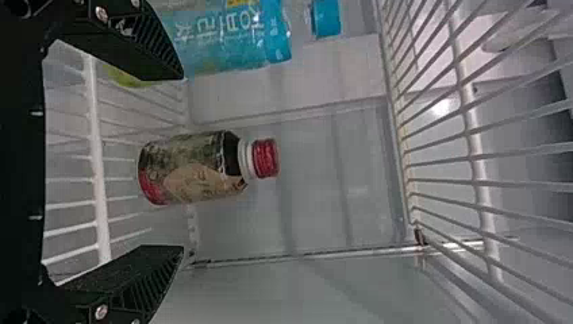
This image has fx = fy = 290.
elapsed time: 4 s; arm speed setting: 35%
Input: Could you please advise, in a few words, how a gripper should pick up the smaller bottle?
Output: Grasp it gently around its body.
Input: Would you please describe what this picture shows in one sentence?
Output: A black gripper reaches towards a small bottle with a red cap lying between white wire racks, with a larger bottle with a blue label and cap nearby.
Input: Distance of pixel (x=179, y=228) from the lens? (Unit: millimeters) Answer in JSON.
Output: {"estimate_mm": 360}
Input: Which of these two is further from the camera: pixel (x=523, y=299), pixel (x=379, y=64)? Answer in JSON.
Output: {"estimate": "pixel (x=379, y=64)"}
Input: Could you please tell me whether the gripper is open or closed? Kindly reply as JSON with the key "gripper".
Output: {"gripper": "open"}
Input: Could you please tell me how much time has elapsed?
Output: The elapsed time is 4 s.
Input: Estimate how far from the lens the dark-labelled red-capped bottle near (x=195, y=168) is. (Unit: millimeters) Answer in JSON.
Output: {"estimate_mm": 261}
